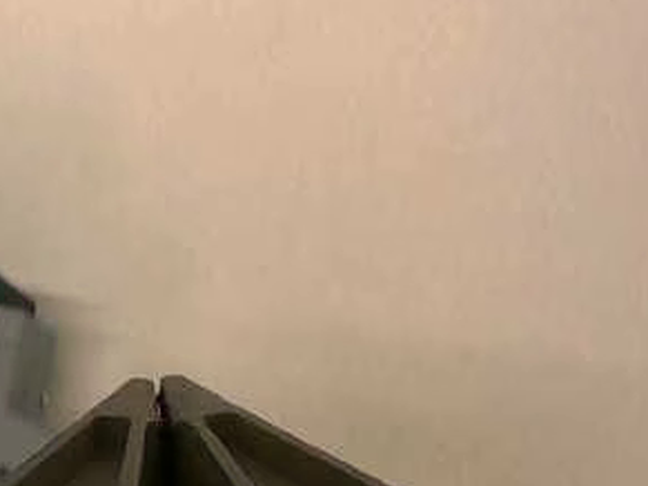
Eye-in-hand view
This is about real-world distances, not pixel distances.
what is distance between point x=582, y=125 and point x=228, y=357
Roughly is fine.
Approximately 17 cm.
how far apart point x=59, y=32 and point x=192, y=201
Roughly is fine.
roughly 9 cm
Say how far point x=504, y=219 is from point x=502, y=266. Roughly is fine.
Close to 2 cm.
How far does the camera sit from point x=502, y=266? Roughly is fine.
Looks like 39 cm.
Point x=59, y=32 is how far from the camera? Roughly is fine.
Point x=59, y=32 sits about 38 cm away.
